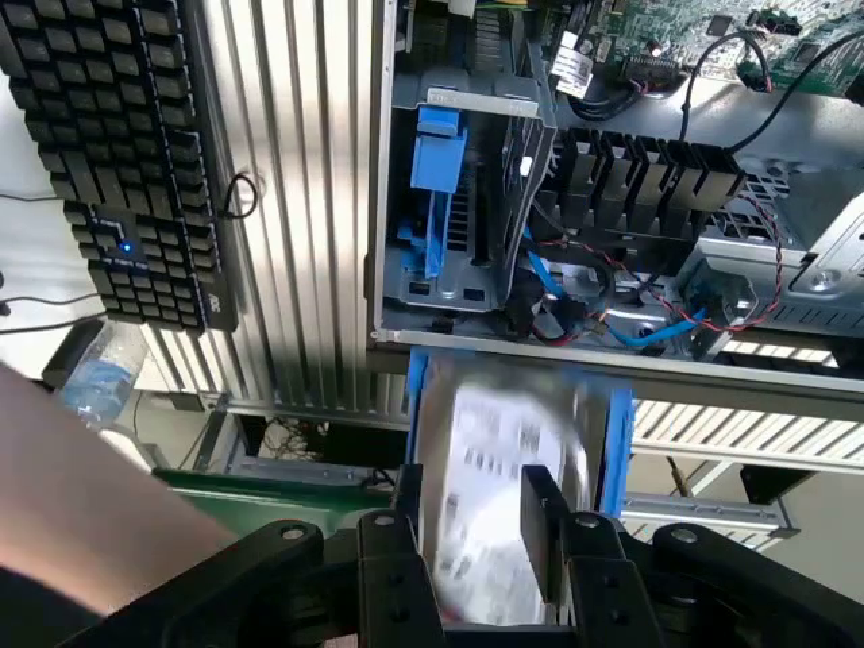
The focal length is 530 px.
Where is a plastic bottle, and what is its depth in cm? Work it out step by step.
Position in the image: (97, 390)
Endpoints: (83, 358), (131, 387)
Apparent span = √((131 - 83)² + (387 - 358)²) = 56 px
True span ≈ 6.7 cm
Depth = focal length · true span / apparent span = 530 · 6.7 / 56 = 63.4 cm
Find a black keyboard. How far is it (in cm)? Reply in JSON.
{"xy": [97, 68], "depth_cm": 34.0}
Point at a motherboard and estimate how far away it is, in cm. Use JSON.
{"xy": [631, 30], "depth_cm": 31.6}
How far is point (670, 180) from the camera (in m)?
0.31
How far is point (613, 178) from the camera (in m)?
0.31
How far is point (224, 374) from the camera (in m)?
0.66
